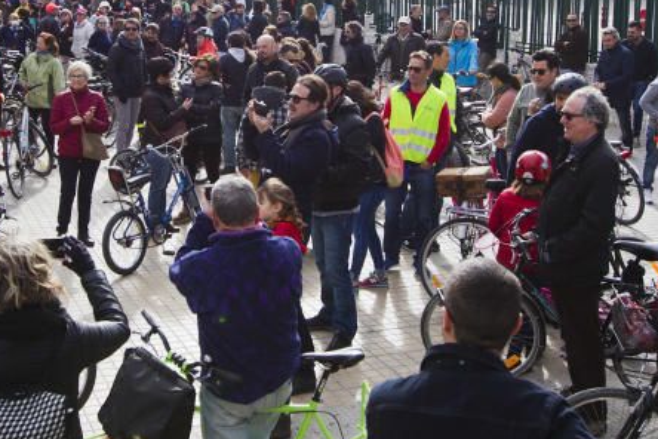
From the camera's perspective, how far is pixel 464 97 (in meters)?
13.5

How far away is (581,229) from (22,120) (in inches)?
365

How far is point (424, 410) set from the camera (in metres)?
2.49

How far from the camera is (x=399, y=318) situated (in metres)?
7.96

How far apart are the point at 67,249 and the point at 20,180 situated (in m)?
8.80

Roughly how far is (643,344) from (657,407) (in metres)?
0.48

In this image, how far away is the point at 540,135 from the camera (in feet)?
24.6

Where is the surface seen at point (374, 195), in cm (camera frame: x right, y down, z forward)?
(39, -22, 837)

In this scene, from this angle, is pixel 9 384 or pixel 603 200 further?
pixel 603 200

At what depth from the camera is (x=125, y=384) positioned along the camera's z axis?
393 cm

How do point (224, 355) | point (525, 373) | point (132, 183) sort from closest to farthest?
1. point (224, 355)
2. point (525, 373)
3. point (132, 183)

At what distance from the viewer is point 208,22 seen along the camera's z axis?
19221 millimetres

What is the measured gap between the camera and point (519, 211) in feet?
22.6

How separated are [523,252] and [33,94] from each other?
7.61m

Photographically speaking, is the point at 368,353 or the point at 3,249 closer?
the point at 3,249

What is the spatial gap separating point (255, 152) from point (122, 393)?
4.47 metres

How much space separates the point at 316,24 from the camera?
18.0 m

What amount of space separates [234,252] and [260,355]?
0.45 metres

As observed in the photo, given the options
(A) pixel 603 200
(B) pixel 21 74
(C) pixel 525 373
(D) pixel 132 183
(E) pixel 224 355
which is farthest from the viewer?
(B) pixel 21 74

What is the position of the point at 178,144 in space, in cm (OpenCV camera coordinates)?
(-155, -77, 973)

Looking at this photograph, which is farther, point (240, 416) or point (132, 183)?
point (132, 183)

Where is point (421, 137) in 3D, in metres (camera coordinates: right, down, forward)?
(0.82, -0.74, 8.53)

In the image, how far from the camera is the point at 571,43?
48.0 feet
